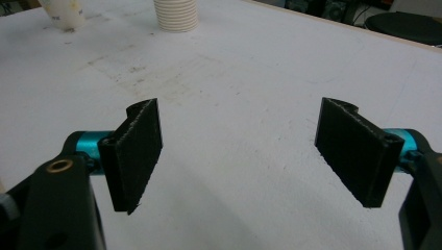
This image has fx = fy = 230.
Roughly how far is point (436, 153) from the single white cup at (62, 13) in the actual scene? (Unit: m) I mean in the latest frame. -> 0.516m
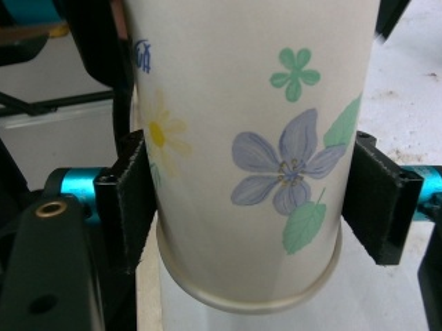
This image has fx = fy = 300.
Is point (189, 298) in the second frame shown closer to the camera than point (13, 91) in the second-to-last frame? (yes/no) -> Yes
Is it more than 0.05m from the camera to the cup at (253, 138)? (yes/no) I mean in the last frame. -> Yes
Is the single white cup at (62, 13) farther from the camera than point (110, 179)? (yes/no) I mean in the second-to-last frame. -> Yes
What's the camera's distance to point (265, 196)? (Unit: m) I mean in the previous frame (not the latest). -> 0.176m
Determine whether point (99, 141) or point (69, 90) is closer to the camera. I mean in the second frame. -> Point (99, 141)
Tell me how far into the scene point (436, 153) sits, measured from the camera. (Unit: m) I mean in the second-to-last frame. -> 0.074m
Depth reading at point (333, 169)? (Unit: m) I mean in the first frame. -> 0.101m
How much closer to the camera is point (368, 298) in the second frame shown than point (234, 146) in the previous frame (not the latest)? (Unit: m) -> 0.063m
